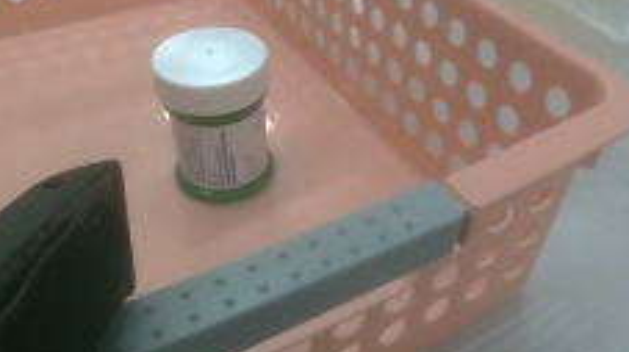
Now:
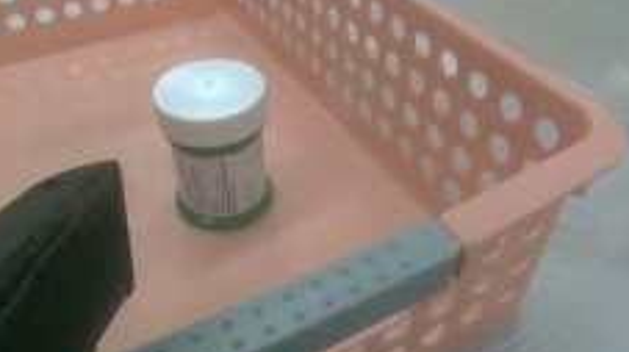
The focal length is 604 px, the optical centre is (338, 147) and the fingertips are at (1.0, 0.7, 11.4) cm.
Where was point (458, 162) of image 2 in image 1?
[464, 134]
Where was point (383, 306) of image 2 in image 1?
[385, 269]
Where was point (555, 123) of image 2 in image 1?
[566, 91]
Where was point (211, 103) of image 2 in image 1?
[211, 70]
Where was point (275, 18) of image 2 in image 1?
out of view
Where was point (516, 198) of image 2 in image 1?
[525, 162]
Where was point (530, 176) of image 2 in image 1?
[540, 140]
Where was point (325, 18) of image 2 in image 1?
out of view
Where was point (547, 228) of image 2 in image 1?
[555, 202]
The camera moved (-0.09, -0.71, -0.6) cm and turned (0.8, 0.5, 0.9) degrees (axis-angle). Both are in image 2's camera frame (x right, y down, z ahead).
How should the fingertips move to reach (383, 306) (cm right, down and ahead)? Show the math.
In image 1: (385, 269)
Lens distortion: small
Corrected for the turn = (385, 269) rotated by (-0.8, -0.5, -0.9) degrees = (382, 277)
Shift in y = 277 − 306 = -29 px
Pixels from centre = 277 − 147 = 130 px
Depth = (focal length × move down − pixels from centre × move ahead) ÷ shift = (604 × (-0.71) − 130 × (-0.6)) ÷ (-29) = (-428.84 − (-78)) ÷ (-29) = -350.84 ÷ (-29) = 12.1 cm
Right of the camera = (x − centre x) × depth ÷ focal length = (383 − 338) × 12.1 ÷ 604 = 0.9 cm
Down from the camera = (y − centre y) × depth ÷ focal length = (306 − 147) × 12.1 ÷ 604 = 3.2 cm
From the fingertips = (right, down, depth) − fingertips = (0.9, 3.2, 12.1) − (1.0, 0.7, 11.4) = (-0.1, 2.5, 0.7) cm
Between the fingers? no
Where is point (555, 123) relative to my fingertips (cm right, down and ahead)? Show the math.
In image 1: (566, 91)
Lens distortion: small
Corrected for the turn = (566, 91) rotated by (-0.8, -0.5, -0.9) degrees = (559, 96)
Shift in y = 96 − 123 = -27 px
Pixels from centre = 96 − 147 = -51 px
Depth = (focal length × move down − pixels from centre × move ahead) ÷ shift = (604 × (-0.71) − (-51) × (-0.6)) ÷ (-27) = (-428.84 − 30.6) ÷ (-27) = -459.44 ÷ (-27) = 17.0 cm
Right of the camera = (x − centre x) × depth ÷ focal length = (555 − 338) × 17.0 ÷ 604 = 6.1 cm
Down from the camera = (y − centre y) × depth ÷ focal length = (123 − 147) × 17.0 ÷ 604 = -0.7 cm
From the fingertips = (right, down, depth) − fingertips = (6.1, -0.7, 17.0) − (1.0, 0.7, 11.4) = (5.1, -1.4, 5.6) cm
Between the fingers? no
